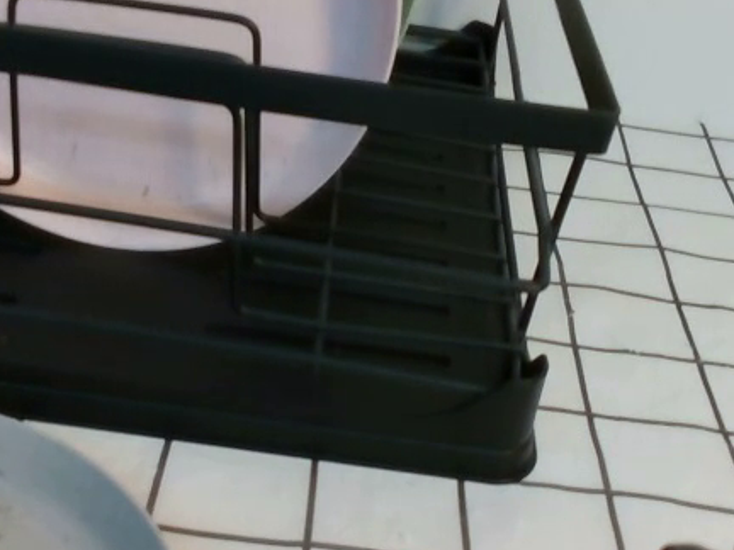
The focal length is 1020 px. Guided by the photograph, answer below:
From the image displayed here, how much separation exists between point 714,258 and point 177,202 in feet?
0.89

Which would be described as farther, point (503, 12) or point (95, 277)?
point (503, 12)

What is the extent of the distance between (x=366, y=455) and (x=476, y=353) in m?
0.06

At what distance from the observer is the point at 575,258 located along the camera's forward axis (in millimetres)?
500

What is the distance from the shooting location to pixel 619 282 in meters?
0.49

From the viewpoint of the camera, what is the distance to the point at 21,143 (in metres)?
0.38

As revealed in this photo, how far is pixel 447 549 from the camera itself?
33.9 centimetres

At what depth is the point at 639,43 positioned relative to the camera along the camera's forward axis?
61.6 cm

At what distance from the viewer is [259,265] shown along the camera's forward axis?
40.0cm

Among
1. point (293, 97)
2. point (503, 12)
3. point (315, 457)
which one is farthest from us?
point (503, 12)

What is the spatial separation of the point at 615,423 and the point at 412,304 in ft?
0.30

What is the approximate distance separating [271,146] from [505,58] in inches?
10.05

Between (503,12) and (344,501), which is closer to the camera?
(344,501)

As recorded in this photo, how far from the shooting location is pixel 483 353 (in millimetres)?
383

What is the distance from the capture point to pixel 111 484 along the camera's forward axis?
0.31 meters

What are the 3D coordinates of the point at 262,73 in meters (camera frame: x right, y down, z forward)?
(-0.028, -0.054, 0.278)

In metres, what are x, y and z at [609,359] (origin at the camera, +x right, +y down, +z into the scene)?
(0.102, 0.036, 0.440)

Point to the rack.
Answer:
(286,370)
